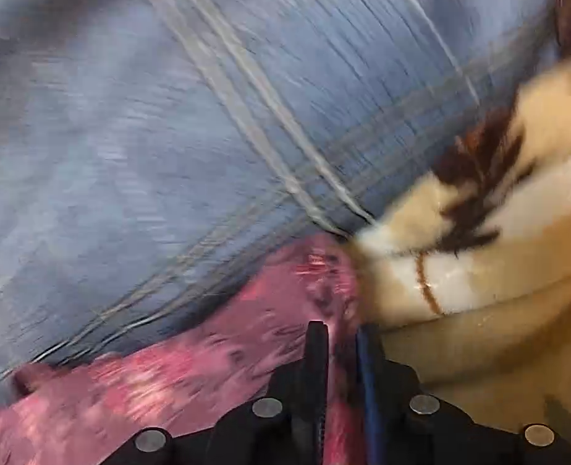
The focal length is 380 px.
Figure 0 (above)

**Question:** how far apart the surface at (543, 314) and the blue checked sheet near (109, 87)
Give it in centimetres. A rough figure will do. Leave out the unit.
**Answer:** 20

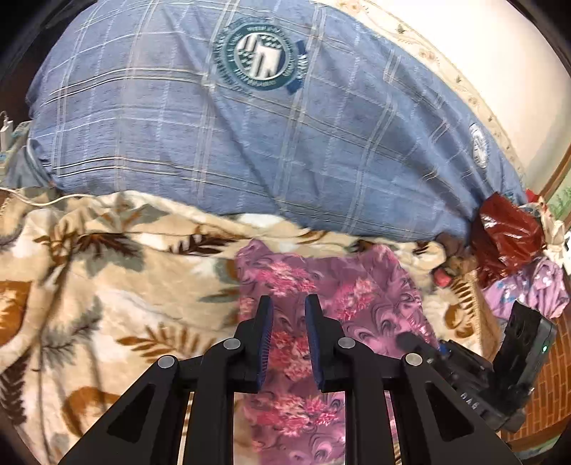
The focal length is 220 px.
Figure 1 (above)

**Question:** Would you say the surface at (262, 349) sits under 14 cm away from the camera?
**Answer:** Yes

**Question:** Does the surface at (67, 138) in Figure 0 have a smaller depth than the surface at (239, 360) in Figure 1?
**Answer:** No

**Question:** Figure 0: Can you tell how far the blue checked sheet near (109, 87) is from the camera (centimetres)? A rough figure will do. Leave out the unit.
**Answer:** 15

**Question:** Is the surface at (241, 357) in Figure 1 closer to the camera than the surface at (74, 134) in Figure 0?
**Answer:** Yes

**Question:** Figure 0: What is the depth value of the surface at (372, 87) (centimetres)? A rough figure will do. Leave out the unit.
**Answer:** 14

